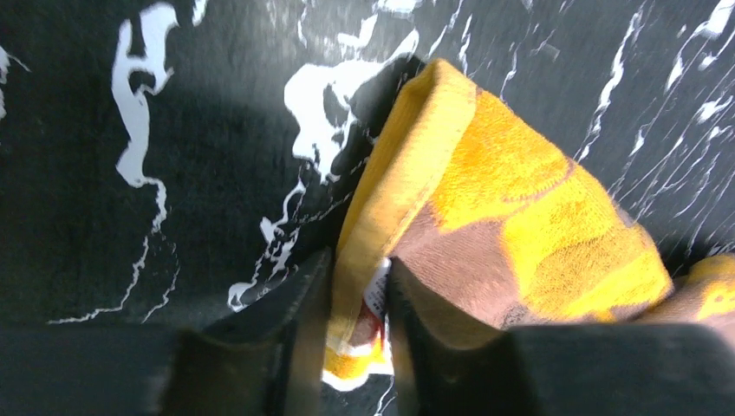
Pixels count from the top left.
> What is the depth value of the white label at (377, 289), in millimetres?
About 132 millimetres
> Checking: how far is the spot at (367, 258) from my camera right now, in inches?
About 5.0 inches
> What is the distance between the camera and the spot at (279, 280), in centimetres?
About 14.7 centimetres
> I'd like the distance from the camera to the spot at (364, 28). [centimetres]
About 11.7 centimetres
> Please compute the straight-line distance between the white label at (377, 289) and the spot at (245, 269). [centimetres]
About 5.0 centimetres
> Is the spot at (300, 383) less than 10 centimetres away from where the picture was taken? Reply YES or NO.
YES
